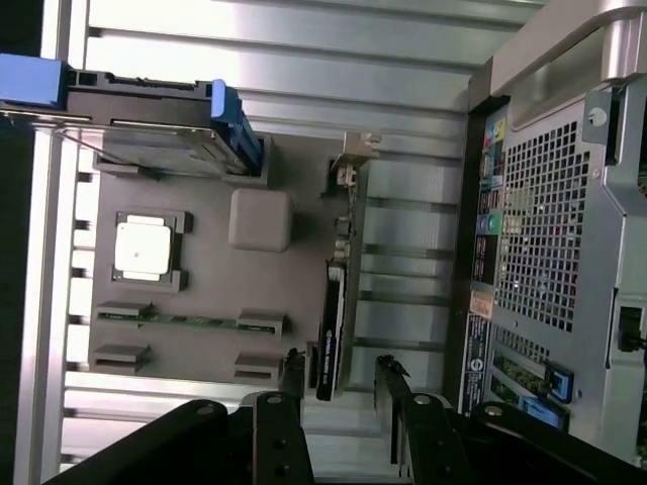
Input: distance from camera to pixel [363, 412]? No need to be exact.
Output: 34cm
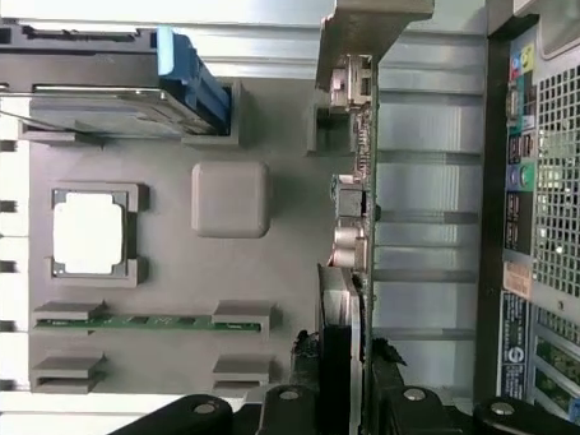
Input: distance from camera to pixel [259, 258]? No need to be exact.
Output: 33cm
